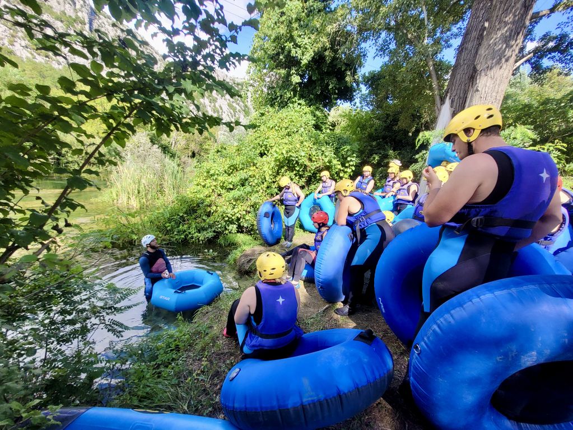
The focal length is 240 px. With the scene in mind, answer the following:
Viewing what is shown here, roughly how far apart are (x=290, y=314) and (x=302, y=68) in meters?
11.7

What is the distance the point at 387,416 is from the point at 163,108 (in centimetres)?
262

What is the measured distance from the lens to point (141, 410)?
1673 mm

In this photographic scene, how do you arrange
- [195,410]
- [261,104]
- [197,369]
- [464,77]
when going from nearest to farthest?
[195,410], [197,369], [464,77], [261,104]

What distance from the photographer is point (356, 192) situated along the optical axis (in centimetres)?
319

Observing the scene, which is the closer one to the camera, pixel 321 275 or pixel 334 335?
pixel 334 335

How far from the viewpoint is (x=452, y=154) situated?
256 cm

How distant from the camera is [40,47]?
1218 mm

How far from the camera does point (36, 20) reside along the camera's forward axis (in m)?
1.23

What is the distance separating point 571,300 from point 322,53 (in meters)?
11.8

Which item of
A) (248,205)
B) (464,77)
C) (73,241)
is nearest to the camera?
(73,241)

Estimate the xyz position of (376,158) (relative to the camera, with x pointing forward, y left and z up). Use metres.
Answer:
(11.94, -4.50, 2.81)

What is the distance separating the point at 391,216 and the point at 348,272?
2.16 metres

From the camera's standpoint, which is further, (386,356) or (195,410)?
(195,410)

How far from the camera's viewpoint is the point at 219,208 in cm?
740

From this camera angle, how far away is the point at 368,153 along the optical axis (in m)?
12.6

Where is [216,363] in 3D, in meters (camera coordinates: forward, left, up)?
(2.47, 0.72, -1.54)

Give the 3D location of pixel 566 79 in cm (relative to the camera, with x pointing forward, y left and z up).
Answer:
(1170, -1370, 664)

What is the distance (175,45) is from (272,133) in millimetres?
7674

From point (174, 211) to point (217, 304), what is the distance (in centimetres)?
457

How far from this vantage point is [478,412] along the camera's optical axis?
1304 millimetres

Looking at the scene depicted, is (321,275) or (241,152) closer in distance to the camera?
(321,275)

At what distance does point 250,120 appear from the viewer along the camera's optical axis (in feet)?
36.3
